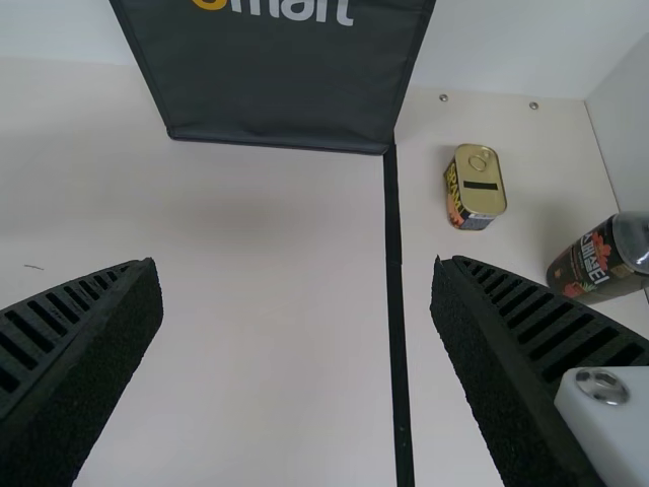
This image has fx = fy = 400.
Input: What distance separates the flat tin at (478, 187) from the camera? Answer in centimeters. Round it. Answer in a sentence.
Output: Along the camera's viewing axis, the flat tin at (478, 187) is 47cm out.
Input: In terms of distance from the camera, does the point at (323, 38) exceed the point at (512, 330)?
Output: yes
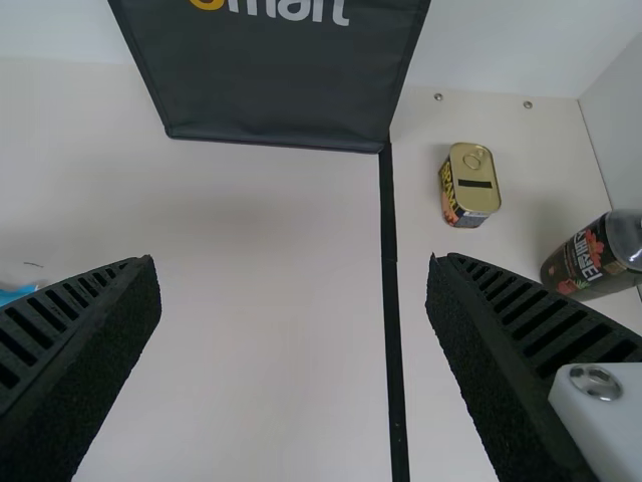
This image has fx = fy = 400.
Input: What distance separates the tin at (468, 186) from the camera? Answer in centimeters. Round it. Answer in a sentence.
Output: Along the camera's viewing axis, the tin at (468, 186) is 47cm out.
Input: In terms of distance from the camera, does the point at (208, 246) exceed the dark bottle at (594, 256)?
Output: yes
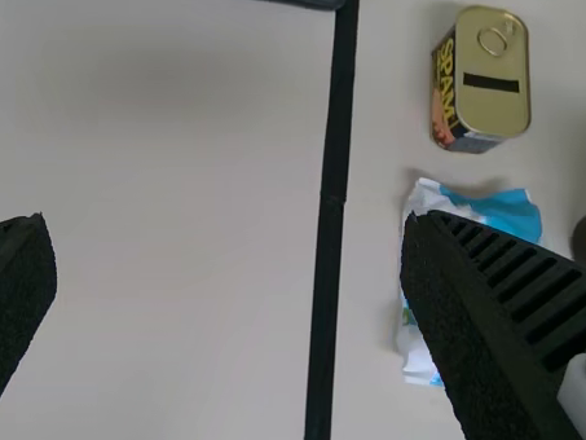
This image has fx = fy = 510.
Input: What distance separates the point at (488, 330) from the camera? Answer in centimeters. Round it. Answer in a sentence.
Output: Along the camera's viewing axis, the point at (488, 330) is 8cm out.
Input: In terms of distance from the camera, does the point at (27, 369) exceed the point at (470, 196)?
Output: no
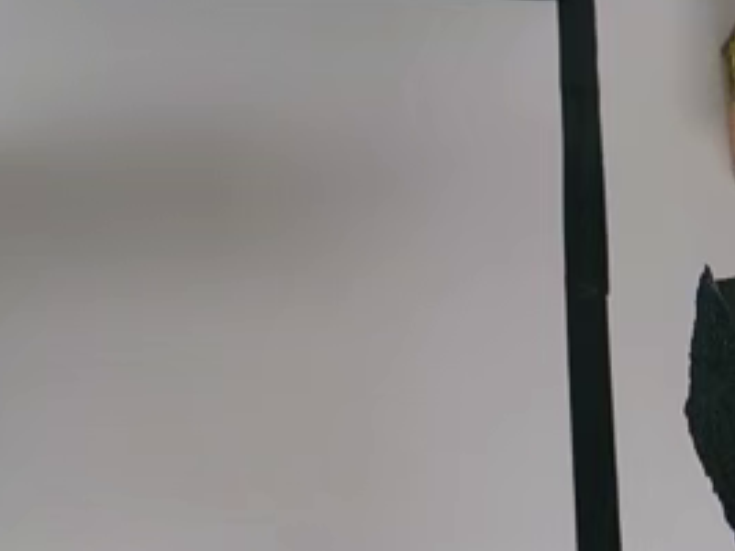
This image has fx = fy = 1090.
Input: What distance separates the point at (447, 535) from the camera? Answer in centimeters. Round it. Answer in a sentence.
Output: Along the camera's viewing axis, the point at (447, 535) is 43cm out.
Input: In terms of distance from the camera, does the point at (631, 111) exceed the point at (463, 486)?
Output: yes
